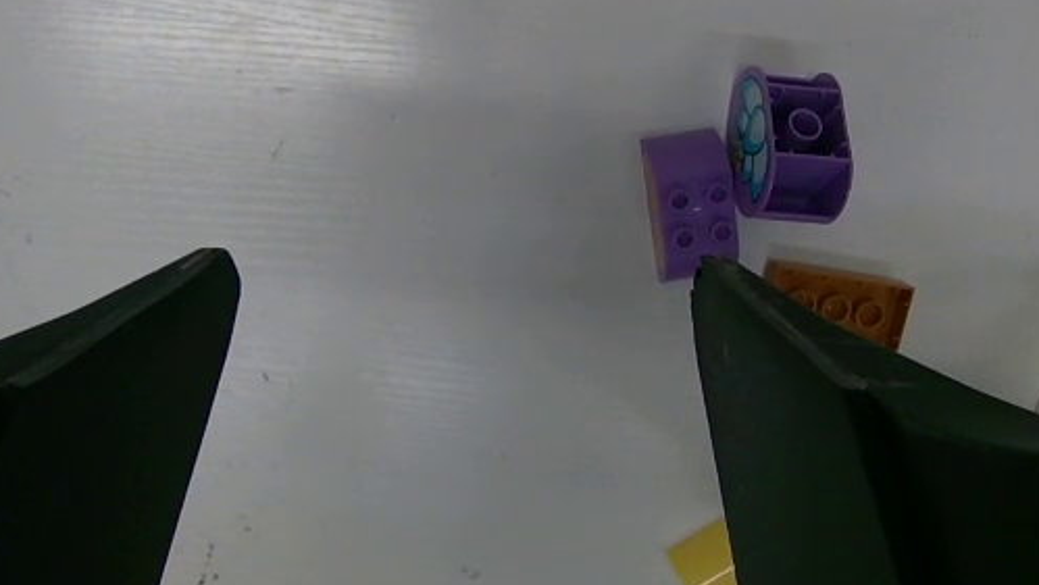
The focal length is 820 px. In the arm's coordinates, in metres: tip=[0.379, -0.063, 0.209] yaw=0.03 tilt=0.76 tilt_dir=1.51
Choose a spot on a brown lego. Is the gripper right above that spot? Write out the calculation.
Brown lego: pixel (863, 302)
Where the gripper would land: (435, 161)
Gap right in the picture ≈ 0.185 m
Gap up in the picture ≈ -0.062 m
Picture right, in the arm's axes = (cos(yaw), sin(yaw)) = (cos(0.03), sin(0.03)) = (1.000, 0.030)
Picture up, in the arm's axes = (-sin(yaw), cos(yaw)) = (-0.030, 1.000)
Move = gap right × picture right + gap up × picture up = 0.185 × (1.000, 0.030) + (-0.062) × (-0.030, 1.000) = (0.187, -0.056) m
New position = tip + move = (0.379, -0.063) + (0.187, -0.056) = (0.566, -0.119) m
Length of the move = √(0.187² + (-0.056)²) = 0.195 m
Lined up (within 0.02 m)? 0.195 ≥ 0.02, so no
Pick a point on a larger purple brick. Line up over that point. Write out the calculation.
Larger purple brick: pixel (686, 167)
Where the gripper would land: (435, 161)
Gap right in the picture ≈ 0.101 m
Gap up in the picture ≈ -0.001 m
Picture right, in the arm's axes = (cos(yaw), sin(yaw)) = (cos(0.03), sin(0.03)) = (1.000, 0.030)
Picture up, in the arm's axes = (-sin(yaw), cos(yaw)) = (-0.030, 1.000)
Move = gap right × picture right + gap up × picture up = 0.101 × (1.000, 0.030) + (-0.001) × (-0.030, 1.000) = (0.101, 0.002) m
New position = tip + move = (0.379, -0.063) + (0.101, 0.002) = (0.480, -0.061) m
Length of the move = √(0.101² + 0.002²) = 0.101 m
Lined up before the move (within 0.02 m)? 0.101 ≥ 0.02, so no
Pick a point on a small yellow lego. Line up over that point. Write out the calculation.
Small yellow lego: pixel (700, 558)
Where the gripper would land: (435, 161)
Gap right in the picture ≈ 0.120 m
Gap up in the picture ≈ -0.183 m
Picture right, in the arm's axes = (cos(yaw), sin(yaw)) = (cos(0.03), sin(0.03)) = (1.000, 0.030)
Picture up, in the arm's axes = (-sin(yaw), cos(yaw)) = (-0.030, 1.000)
Move = gap right × picture right + gap up × picture up = 0.120 × (1.000, 0.030) + (-0.183) × (-0.030, 1.000) = (0.125, -0.179) m
New position = tip + move = (0.379, -0.063) + (0.125, -0.179) = (0.504, -0.242) m
Length of the move = √(0.125² + (-0.179)²) = 0.218 m
Lined up before the move (within 0.02 m)? 0.218 ≥ 0.02, so no
